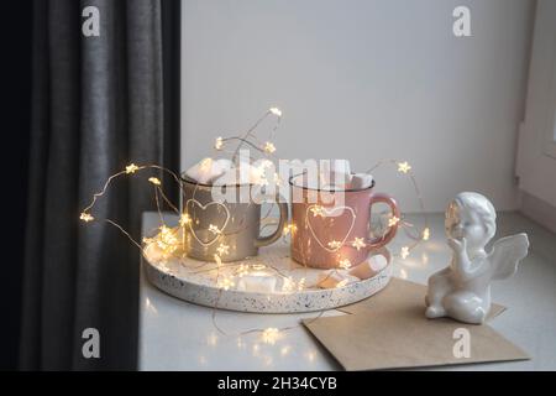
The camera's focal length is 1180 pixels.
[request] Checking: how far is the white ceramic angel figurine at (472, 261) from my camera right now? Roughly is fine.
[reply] About 110 cm.
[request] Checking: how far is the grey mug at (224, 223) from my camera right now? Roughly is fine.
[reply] About 121 cm.
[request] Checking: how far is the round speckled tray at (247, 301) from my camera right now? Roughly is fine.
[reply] About 112 cm.
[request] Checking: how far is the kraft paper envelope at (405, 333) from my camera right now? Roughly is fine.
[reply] About 108 cm.
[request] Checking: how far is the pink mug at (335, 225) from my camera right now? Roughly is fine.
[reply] About 119 cm.
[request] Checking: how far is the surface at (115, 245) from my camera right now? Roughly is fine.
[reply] About 141 cm.
